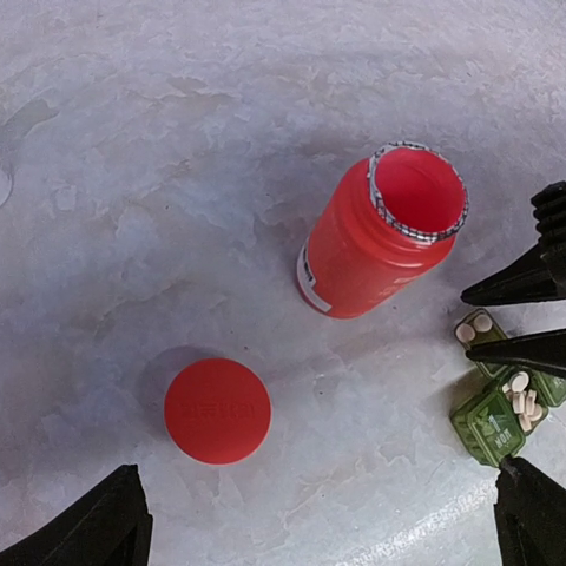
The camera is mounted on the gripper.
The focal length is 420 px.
Prompt: quick one: does the red plastic bottle have to move left or right to line up with the gripper? Return JSON.
Response: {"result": "left"}

Prompt: As seen in this image, should the gripper go down or up to line up with the red plastic bottle? Return JSON.
Response: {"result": "up"}

